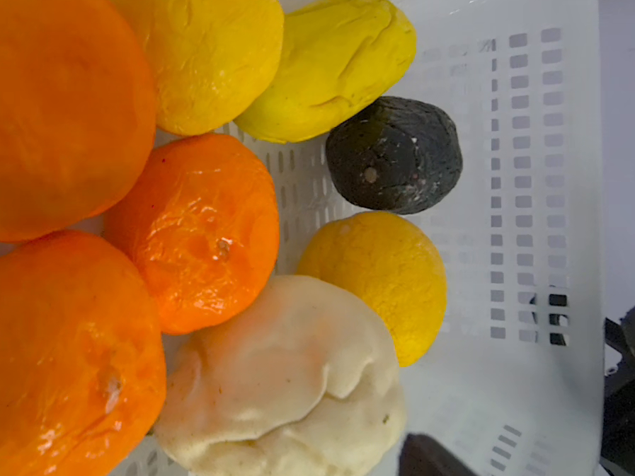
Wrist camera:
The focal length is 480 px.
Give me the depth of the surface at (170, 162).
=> Roughly 13.5 cm
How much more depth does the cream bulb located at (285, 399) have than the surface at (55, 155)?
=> Roughly 6.9 cm
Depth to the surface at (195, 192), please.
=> Roughly 13.9 cm
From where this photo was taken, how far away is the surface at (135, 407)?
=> Roughly 11.3 cm
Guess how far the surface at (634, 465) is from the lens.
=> Roughly 30.6 cm
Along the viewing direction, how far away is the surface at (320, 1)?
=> Roughly 21.5 cm
